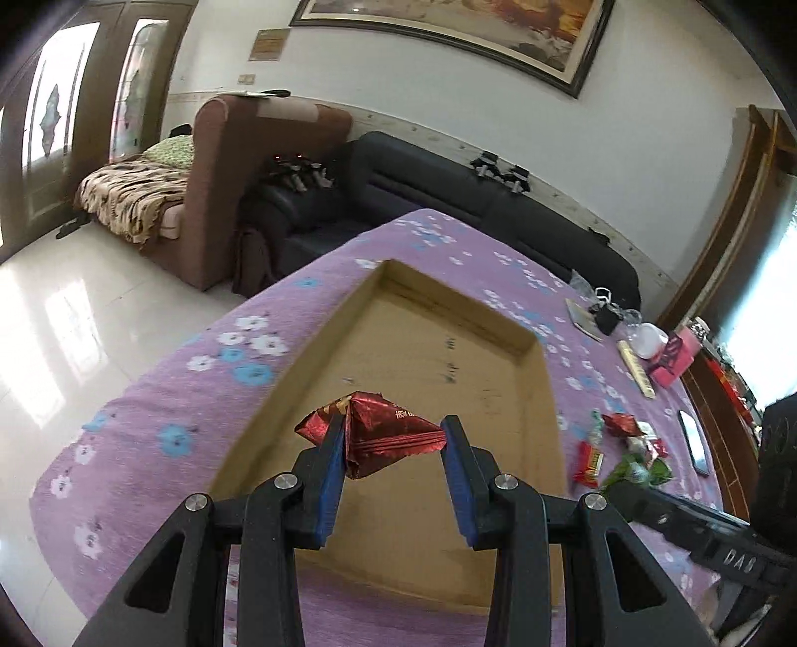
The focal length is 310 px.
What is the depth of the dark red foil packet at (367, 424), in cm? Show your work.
Actual size ≈ 3.4 cm
Edge pixels: (355, 391), (383, 468)
Size in pixels = √((383 - 355)² + (468 - 391)²) = 82 px
Distance from the camera = focal length × actual size / size in pixels = 310 × 3.4 / 82 = 12.9 cm
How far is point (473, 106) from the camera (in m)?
1.280
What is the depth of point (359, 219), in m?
1.466
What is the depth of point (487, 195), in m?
1.344
